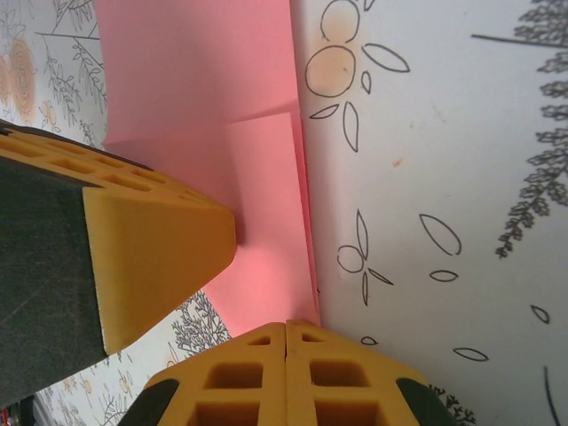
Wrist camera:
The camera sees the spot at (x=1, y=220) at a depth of 6.3 cm.
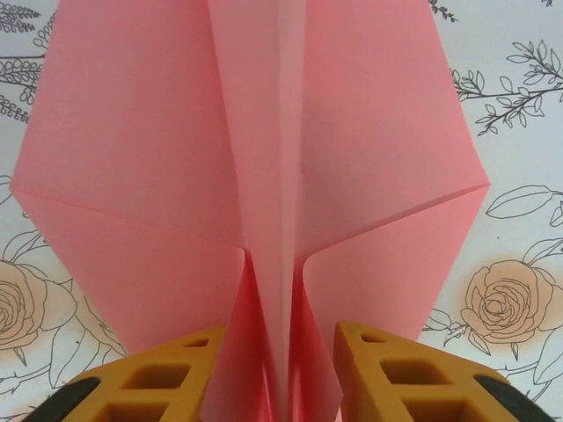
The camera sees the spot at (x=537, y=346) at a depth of 10.5 cm.
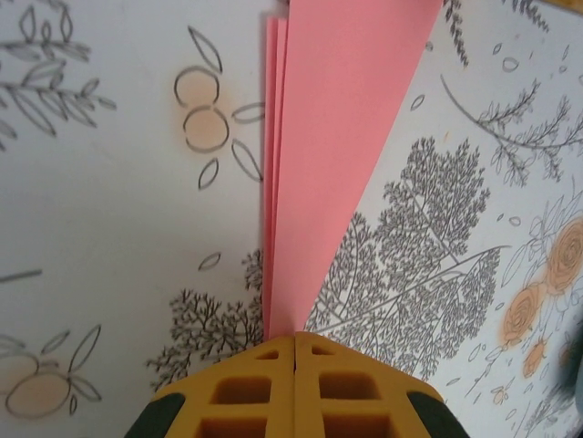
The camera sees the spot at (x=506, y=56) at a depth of 11.4 cm.
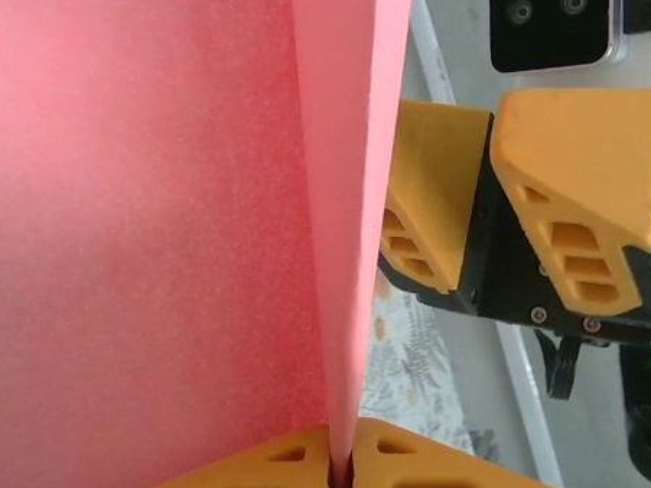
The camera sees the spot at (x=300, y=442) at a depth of 8.3 cm.
